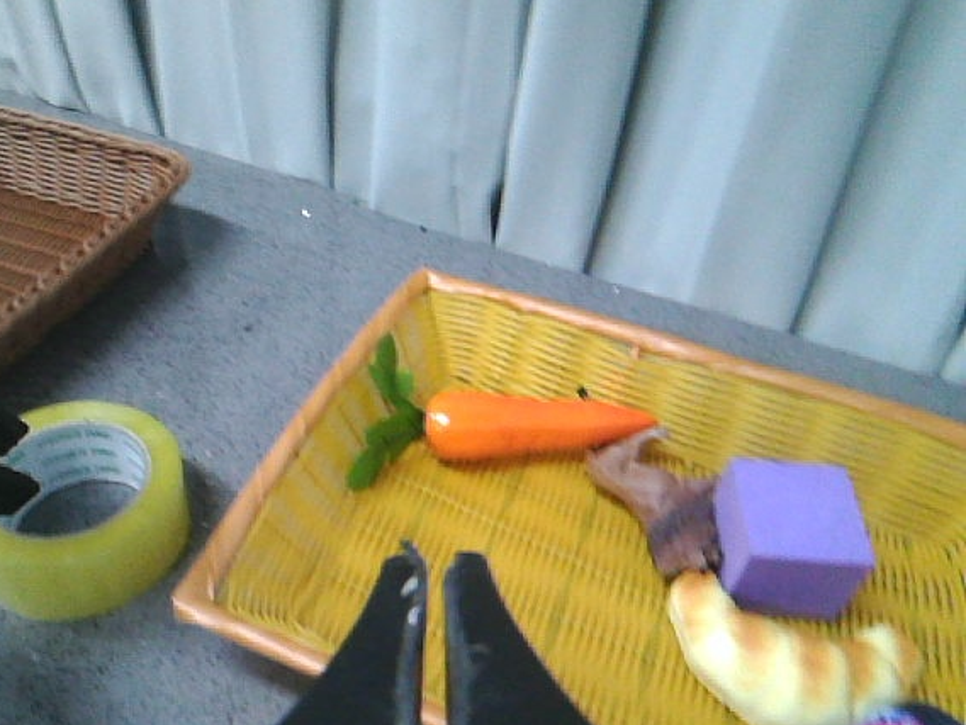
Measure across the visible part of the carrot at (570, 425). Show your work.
Actual size ≈ 13.6 cm
Opposite edges: (425, 425), (652, 425)
Size in the image = 652 - 425 = 227 px
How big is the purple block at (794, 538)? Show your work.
Actual size ≈ 7.6 cm
Opposite edges: (794, 462), (794, 613)
Size in the image = 613 - 462 = 151 px
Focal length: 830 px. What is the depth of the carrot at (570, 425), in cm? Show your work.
Distance = focal length · actual size / size in the image = 830 · 13.6 / 227 = 49.7 cm
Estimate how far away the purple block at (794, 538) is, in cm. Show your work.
Distance = focal length · actual size / size in the image = 830 · 7.6 / 151 = 41.8 cm
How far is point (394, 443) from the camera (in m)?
0.481
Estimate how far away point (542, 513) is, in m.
0.477
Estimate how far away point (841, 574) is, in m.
0.403
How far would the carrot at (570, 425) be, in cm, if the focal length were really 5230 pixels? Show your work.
Distance = focal length · actual size / size in the image = 5230 · 13.6 / 227 = 313.3 cm
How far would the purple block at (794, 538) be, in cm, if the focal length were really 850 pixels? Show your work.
Distance = focal length · actual size / size in the image = 850 · 7.6 / 151 = 42.8 cm
